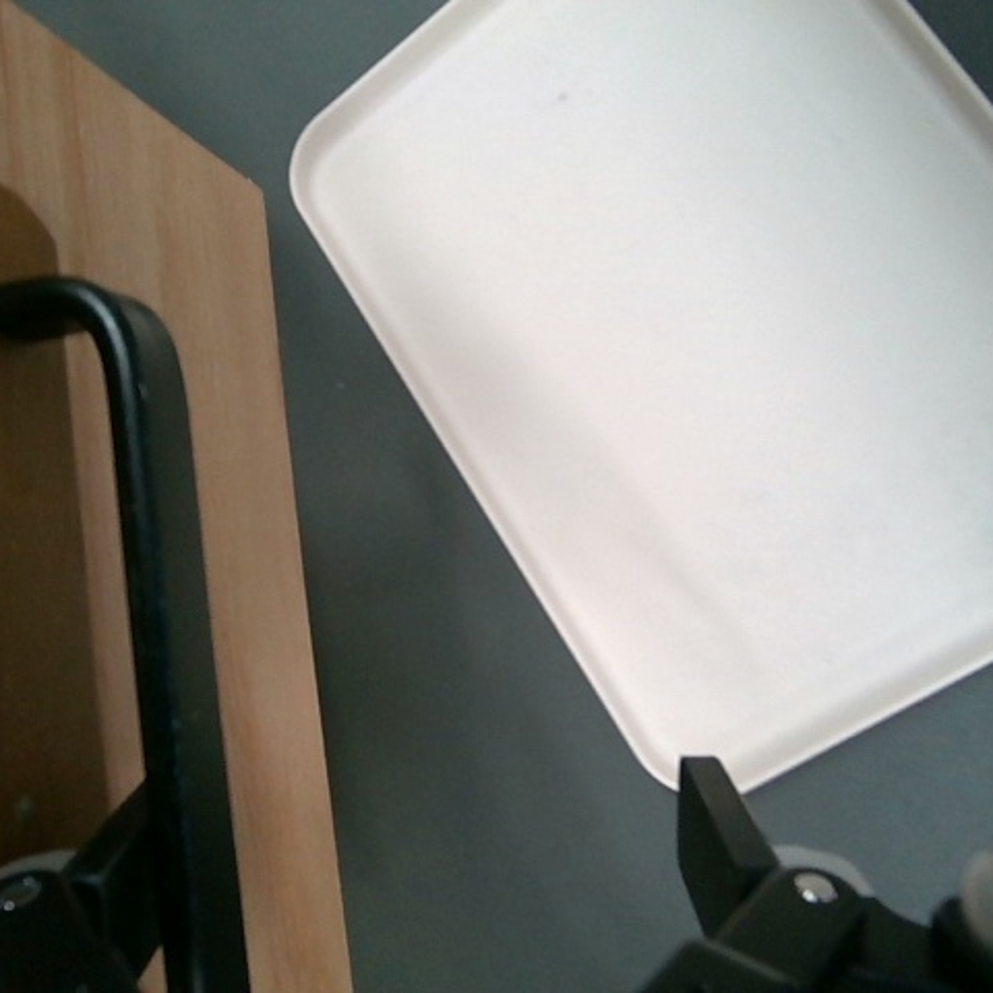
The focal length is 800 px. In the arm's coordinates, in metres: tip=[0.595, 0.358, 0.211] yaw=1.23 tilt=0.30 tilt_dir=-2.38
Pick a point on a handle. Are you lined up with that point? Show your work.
Handle: at (201, 931)
Going straight down, the gripper lands at: (600, 612)
Offset right in the picture ≈ -0.022 m
Offset up in the picture ≈ -0.013 m
Picture right, in the arm's axes = (cos(yaw), sin(yaw)) = (cos(1.23), sin(1.23)) = (0.334, 0.942)
Picture up, in the arm's axes = (-sin(yaw), cos(yaw)) = (-0.942, 0.334)
Move = offset right × picture right + offset up × picture up = -0.022 × (0.334, 0.942) + (-0.013) × (-0.942, 0.334) = (0.005, -0.025) m
Goal = tip + move = (0.595, 0.358) + (0.005, -0.025) = (0.600, 0.333) m
Length of the move = √(0.005² + (-0.025)²) = 0.025 m
Lined up (within 0.02 m)? 0.025 ≥ 0.02, so no
